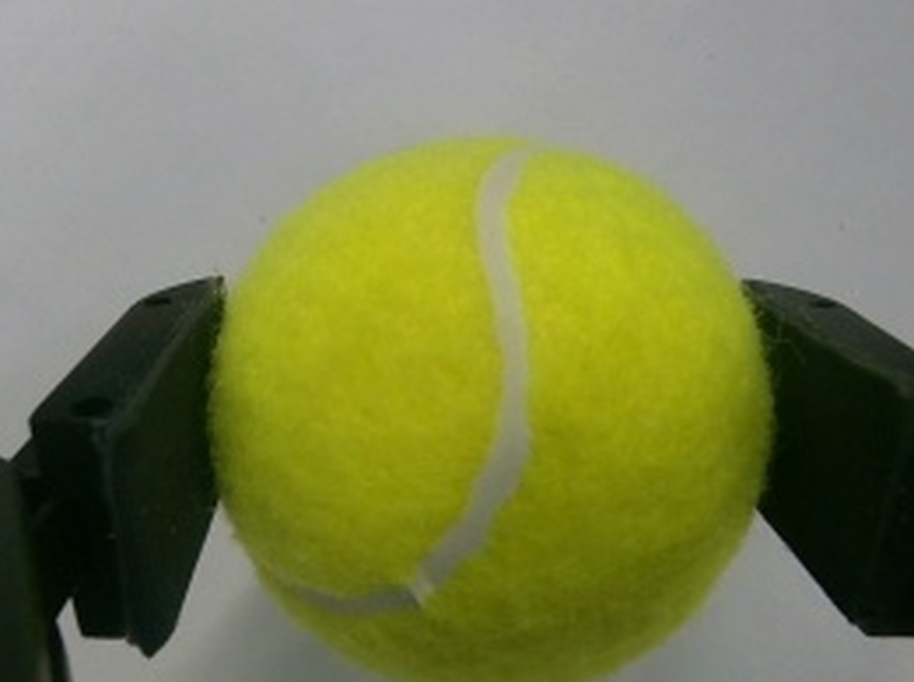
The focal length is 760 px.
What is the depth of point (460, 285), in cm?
8.1
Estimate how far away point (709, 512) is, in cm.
8.5
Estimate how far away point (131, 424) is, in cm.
7.6
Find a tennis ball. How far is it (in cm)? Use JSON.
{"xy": [488, 403], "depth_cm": 7.9}
